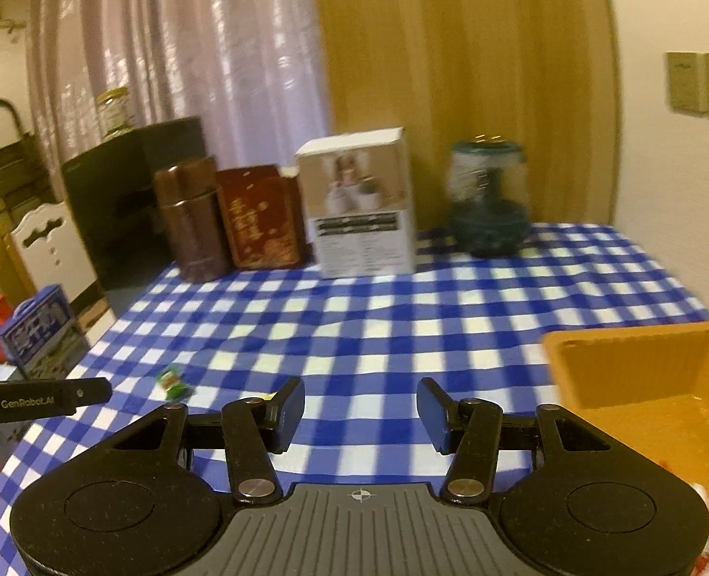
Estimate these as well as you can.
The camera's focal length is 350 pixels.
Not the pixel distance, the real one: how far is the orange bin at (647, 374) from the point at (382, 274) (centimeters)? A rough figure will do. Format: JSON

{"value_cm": 36}

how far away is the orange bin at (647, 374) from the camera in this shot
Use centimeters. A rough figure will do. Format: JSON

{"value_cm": 22}

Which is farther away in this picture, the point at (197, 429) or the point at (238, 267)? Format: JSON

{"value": "point at (238, 267)"}

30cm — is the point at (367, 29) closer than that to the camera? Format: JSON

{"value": false}

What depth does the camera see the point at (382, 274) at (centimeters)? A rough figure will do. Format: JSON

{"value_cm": 49}

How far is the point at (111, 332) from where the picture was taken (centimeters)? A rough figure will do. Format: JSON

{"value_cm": 44}

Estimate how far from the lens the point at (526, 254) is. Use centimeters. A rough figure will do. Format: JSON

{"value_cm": 49}

